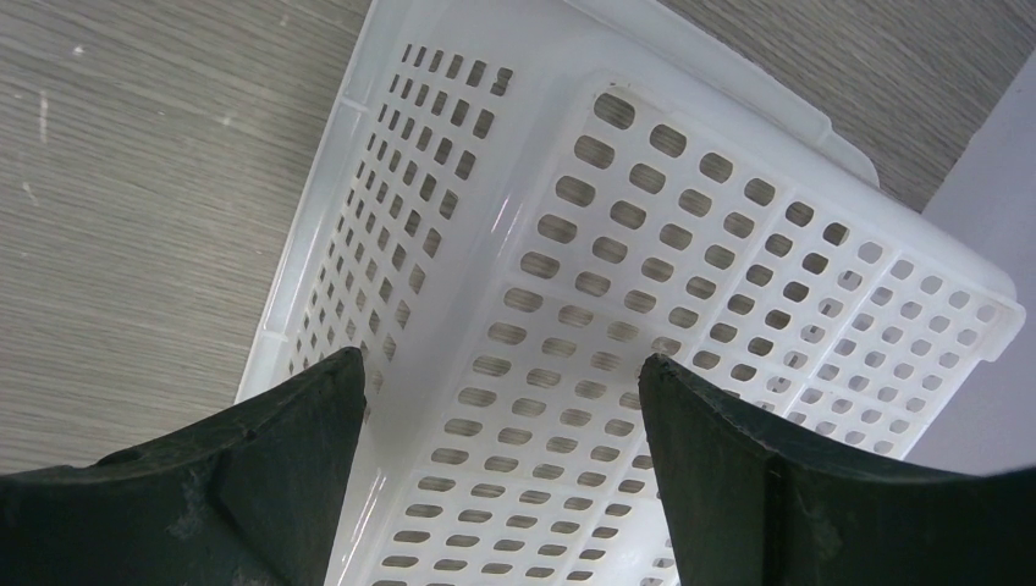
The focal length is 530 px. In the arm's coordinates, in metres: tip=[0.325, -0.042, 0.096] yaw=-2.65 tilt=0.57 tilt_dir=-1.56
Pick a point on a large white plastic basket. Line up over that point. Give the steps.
Large white plastic basket: at (577, 214)
Going straight down, the gripper lands at: (500, 363)
Offset right in the image ≈ 0.011 m
Offset up in the image ≈ 0.046 m
Image right, in the arm's axes = (cos(yaw), sin(yaw)) = (cos(-2.65), sin(-2.65)) = (-0.882, -0.472)
Image up, in the arm's axes = (-sin(yaw), cos(yaw)) = (0.472, -0.882)
Move = offset right * image right + offset up * image up = 0.011 * (-0.882, -0.472) + 0.046 * (0.472, -0.882) = (0.012, -0.046) m
Target = tip + move = (0.325, -0.042) + (0.012, -0.046) = (0.337, -0.088) m
Length of the move = sqrt(0.012^2 + (-0.046)^2) = 0.048 m
Lined up before the move (within 0.02 m)? 0.048 >= 0.02, so no
